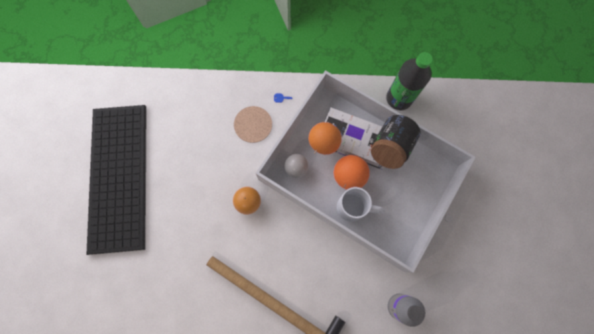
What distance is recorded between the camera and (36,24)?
1.905 metres

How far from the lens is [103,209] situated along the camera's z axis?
879mm

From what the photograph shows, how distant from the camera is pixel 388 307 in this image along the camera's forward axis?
0.842m

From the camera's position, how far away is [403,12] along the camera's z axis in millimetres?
1939

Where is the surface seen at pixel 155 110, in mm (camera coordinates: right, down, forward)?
(-359, -144, 957)

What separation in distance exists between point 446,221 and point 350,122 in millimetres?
325

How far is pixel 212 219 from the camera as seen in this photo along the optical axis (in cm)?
89.2

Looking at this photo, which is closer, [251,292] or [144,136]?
[251,292]

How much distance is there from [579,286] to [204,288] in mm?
855

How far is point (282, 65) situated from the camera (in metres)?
1.860

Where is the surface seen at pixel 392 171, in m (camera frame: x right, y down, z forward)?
(0.232, 0.011, 0.921)

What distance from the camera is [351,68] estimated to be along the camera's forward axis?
1860 millimetres

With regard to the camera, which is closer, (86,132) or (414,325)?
(414,325)

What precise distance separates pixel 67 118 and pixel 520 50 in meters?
1.996

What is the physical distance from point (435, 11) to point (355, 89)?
134.4 centimetres

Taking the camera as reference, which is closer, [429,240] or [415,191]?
[429,240]

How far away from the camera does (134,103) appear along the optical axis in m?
0.962
